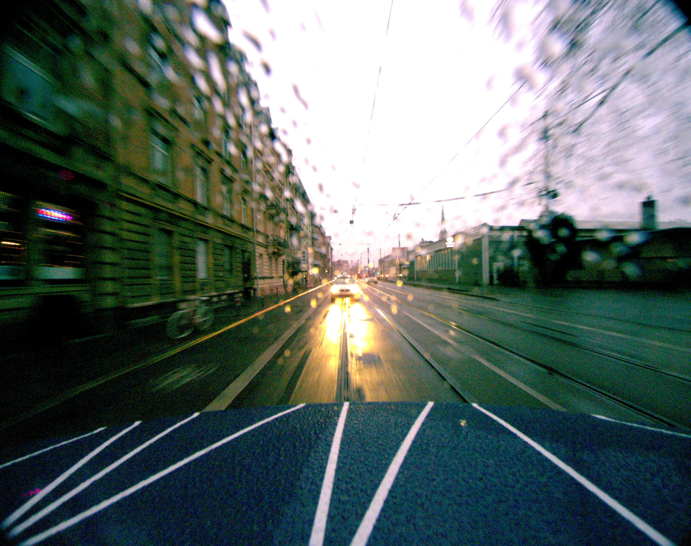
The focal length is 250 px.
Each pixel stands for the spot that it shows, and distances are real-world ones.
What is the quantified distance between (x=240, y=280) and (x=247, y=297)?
4.18 ft

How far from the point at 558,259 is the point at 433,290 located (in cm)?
859

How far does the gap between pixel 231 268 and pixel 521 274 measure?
21.0m

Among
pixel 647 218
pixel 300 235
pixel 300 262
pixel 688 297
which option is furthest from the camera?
pixel 300 235

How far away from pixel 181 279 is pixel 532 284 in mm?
21669

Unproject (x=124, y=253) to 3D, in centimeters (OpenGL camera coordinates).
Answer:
(-680, 58, -774)

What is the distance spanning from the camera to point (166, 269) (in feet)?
32.0

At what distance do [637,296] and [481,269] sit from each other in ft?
41.7

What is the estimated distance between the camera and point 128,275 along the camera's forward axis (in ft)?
25.7

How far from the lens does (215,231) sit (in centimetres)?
1294

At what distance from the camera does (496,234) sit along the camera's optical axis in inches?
933

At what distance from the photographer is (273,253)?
21.9 metres

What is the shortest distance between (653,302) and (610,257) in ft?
31.5

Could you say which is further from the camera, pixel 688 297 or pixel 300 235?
pixel 300 235

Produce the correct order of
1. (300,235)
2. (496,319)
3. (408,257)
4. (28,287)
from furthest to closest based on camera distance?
(408,257) → (300,235) → (496,319) → (28,287)

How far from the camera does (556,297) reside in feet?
41.5

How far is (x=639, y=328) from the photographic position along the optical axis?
21.2 feet

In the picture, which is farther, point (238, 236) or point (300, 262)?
point (300, 262)

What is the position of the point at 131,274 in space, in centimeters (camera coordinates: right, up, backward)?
(-676, -7, -793)

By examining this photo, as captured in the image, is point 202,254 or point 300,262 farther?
point 300,262

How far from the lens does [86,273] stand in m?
6.74

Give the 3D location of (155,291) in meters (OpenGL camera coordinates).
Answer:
(-6.80, -0.67, -8.98)

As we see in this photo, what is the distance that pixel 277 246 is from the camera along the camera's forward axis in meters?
25.0
